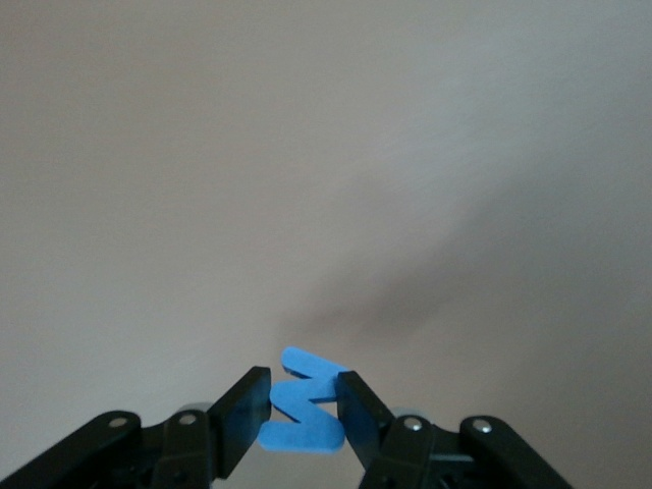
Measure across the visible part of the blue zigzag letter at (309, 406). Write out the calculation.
Real size ≈ 3.4 cm
Opposite edges: (297, 450), (323, 359)
Size in the image = √((323 - 297)² + (450 - 359)²) = 95 px
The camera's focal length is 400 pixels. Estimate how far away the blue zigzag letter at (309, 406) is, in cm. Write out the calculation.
Depth = focal length × real size / size in the image = 400 × 3.4 / 95 = 14.3 cm
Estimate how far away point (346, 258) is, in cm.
23.4
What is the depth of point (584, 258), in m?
0.236
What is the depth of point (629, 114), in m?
0.247
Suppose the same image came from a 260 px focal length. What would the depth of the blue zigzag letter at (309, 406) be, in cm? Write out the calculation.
Depth = focal length × real size / size in the image = 260 × 3.4 / 95 = 9.3 cm
